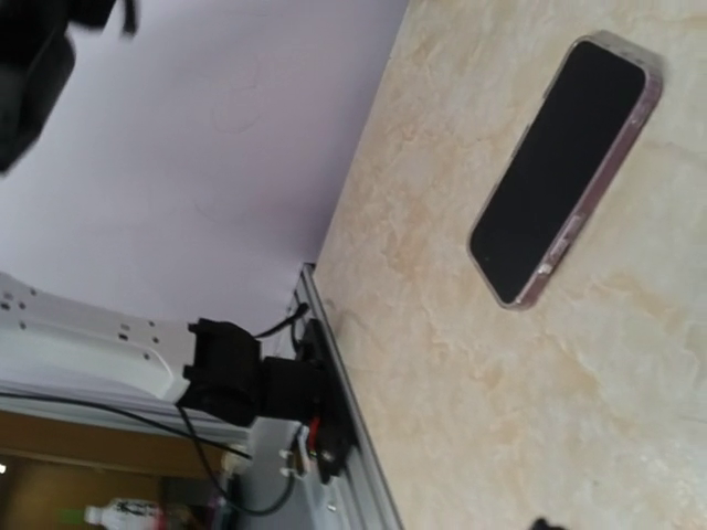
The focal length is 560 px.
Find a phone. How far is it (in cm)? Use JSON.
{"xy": [602, 94], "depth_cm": 26.8}
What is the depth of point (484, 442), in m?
0.319
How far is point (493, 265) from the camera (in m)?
0.330
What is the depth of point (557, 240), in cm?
28.2
